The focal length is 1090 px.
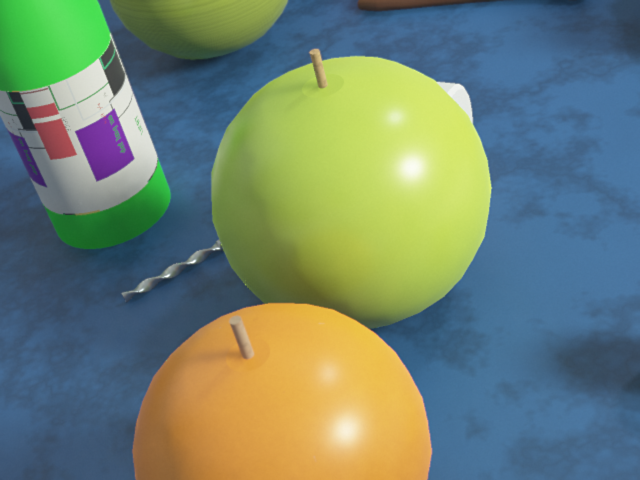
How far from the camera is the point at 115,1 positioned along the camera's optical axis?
428 millimetres

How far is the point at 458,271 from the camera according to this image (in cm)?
28.8

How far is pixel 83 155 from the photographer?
0.346 meters

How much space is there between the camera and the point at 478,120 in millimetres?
379

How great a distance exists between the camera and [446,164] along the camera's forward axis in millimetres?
273

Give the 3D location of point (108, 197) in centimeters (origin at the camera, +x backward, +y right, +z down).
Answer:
(-35.8, -6.9, -1.4)

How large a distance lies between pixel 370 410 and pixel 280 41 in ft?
0.858

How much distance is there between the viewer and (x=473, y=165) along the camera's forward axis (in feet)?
0.924

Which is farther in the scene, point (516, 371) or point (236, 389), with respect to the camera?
point (516, 371)

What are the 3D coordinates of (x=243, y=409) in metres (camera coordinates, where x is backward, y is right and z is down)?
(-0.217, -0.015, 0.034)

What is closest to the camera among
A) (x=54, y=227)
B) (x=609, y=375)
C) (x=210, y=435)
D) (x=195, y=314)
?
(x=210, y=435)

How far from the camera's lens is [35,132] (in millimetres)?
341

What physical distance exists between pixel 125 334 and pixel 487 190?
0.393 feet

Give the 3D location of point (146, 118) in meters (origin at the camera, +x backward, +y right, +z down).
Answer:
(-0.429, -0.068, -0.048)

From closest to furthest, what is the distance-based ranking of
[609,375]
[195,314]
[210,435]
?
1. [210,435]
2. [609,375]
3. [195,314]

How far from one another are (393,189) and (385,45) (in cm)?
17.8

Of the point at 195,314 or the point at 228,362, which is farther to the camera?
the point at 195,314

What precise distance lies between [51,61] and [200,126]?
0.097 metres

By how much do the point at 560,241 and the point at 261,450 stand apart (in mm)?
143

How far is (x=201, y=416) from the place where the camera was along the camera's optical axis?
0.720ft

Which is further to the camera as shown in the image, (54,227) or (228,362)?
(54,227)

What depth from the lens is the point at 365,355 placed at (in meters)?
0.230

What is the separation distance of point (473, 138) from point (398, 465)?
0.326ft
